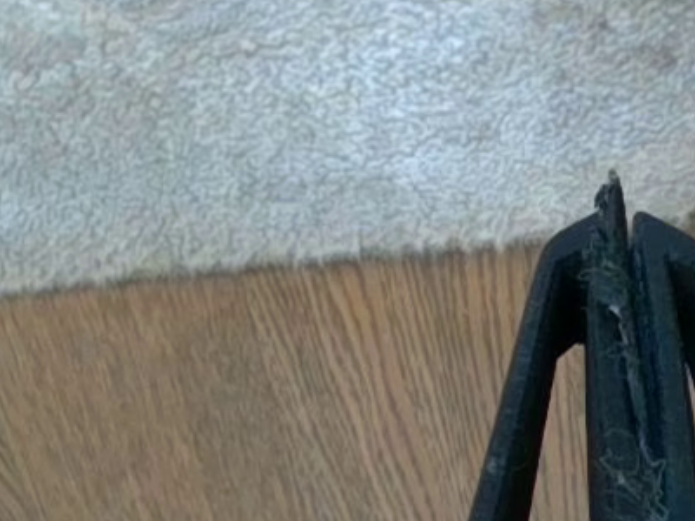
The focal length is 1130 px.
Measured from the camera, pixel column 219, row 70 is 43.5 cm away.
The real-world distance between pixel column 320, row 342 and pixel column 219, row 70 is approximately 12.1 cm.
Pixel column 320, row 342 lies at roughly 48.3 cm from the camera.
